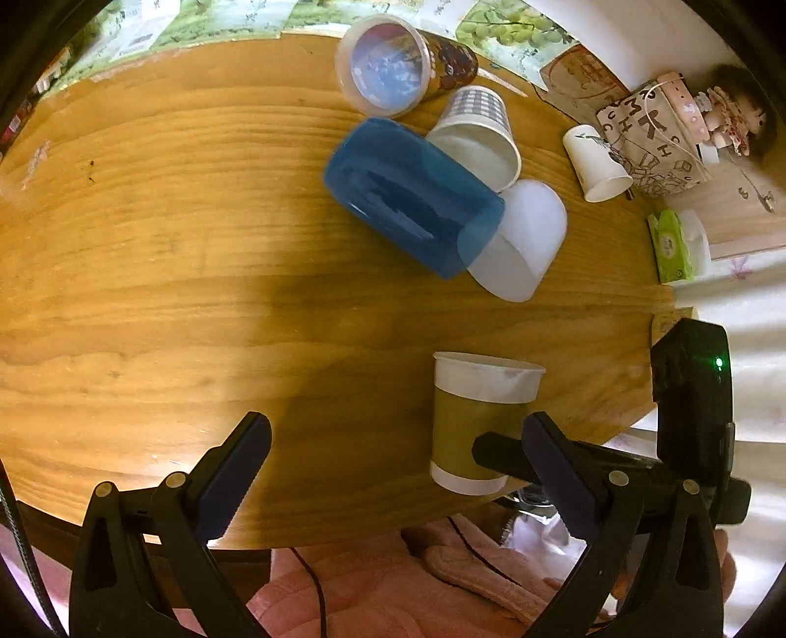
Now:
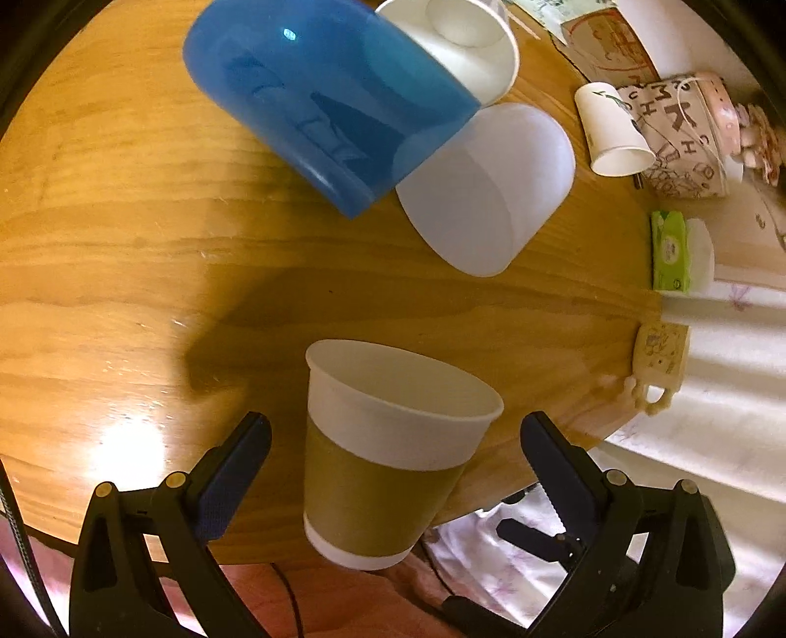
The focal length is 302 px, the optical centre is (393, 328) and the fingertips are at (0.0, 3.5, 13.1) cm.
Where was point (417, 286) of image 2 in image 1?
[478, 314]
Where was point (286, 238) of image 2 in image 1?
[390, 293]
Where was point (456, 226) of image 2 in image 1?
[496, 272]
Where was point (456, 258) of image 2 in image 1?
[500, 293]
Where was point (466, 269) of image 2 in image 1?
[508, 298]
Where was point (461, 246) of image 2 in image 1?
[501, 285]
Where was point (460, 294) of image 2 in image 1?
[505, 316]
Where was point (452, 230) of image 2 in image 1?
[495, 275]
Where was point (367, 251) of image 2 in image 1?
[442, 296]
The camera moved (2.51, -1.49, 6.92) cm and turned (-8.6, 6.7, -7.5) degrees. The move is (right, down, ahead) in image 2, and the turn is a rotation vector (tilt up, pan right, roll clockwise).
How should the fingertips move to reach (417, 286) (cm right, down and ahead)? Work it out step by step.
Match in image 1: (478, 314)
Lens distortion: too large to triangulate
Estimated depth ~ 14.5 cm
Right of the camera = (x - centre x) * depth / focal length = (417 - 393) * 14.5 / 302 = 1.2 cm
Down from the camera = (y - centre y) * depth / focal length = (286 - 328) * 14.5 / 302 = -2.0 cm
From the fingertips = (right, down, depth) - fingertips = (1.2, -2.0, 14.5) - (0.0, 3.5, 13.1) = (1.2, -5.5, 1.4) cm
Is that point where the fingertips would close? no
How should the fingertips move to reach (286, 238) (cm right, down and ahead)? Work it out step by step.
Match in image 1: (390, 293)
Lens distortion: too large to triangulate
Estimated depth ~ 11.4 cm
Right of the camera ~ -4.4 cm
Down from the camera ~ -3.7 cm
From the fingertips = (right, down, depth) - fingertips = (-4.4, -3.7, 11.4) - (0.0, 3.5, 13.1) = (-4.4, -7.2, -1.7) cm
Is that point where the fingertips would close? no
